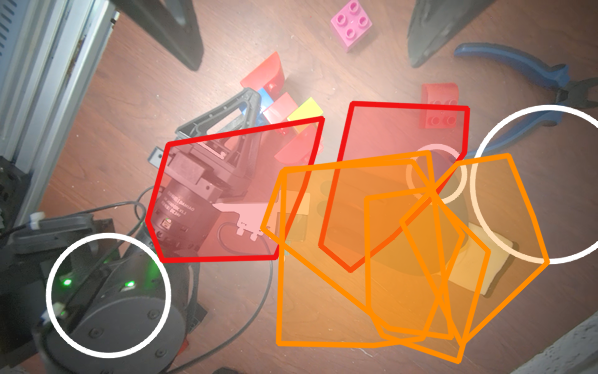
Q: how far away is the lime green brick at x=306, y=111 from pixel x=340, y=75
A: They're about 0.078 meters apart.
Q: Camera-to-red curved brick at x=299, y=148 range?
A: It's roughly 0.212 meters from the lens.
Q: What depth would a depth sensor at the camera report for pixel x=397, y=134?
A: Depth: 0.258 meters.
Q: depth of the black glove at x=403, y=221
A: 0.256 meters from the camera.
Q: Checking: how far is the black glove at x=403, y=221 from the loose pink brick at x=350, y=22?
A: 0.218 meters
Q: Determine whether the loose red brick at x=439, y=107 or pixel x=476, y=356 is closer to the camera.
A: The loose red brick at x=439, y=107 is nearer the lens.
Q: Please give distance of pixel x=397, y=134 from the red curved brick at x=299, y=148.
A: ~0.130 meters
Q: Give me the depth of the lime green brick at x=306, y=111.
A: Estimated at 0.212 meters.
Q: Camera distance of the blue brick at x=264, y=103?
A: About 0.215 meters.
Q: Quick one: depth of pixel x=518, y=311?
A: Estimated at 0.292 meters.
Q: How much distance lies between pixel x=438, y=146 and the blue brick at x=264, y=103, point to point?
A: Best guess: 0.211 meters.
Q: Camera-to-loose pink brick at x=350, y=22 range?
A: It's about 0.222 meters away.
